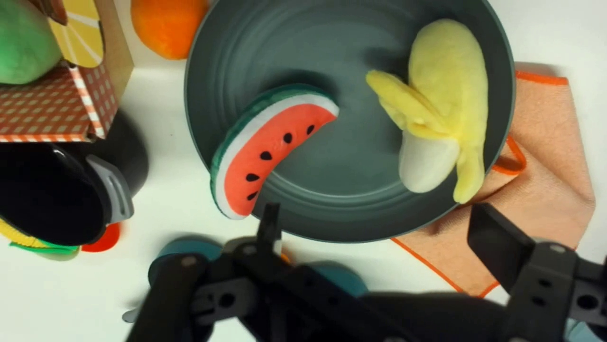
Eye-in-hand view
Q: i need the depth for the black pot at (x=51, y=189)
(in centimetres) Use a full sentence.
A: The black pot at (x=51, y=189) has a depth from the camera of 33.9 centimeters.
Q: Is the gray plate at (x=351, y=162) at less than 16 centimeters from the camera?
A: No.
Q: The watermelon plushie at (x=271, y=152) vs the orange cloth at (x=535, y=213): is the first one nearer the camera?
A: Yes.
Q: Distance of the point at (x=372, y=315) from the lens? (in centimetres) Use a full sentence.
A: The point at (x=372, y=315) sits 7.7 centimeters from the camera.
Q: Give an estimate of the distance between the black pot at (x=51, y=189) and the yellow banana plushie at (x=448, y=71). (in centimetres) Use a full sentence.
A: distance from the black pot at (x=51, y=189) to the yellow banana plushie at (x=448, y=71) is roughly 36.8 centimeters
Q: Relative to the camera, is the point at (x=279, y=308) nearer than the point at (x=374, y=83)?
A: Yes.
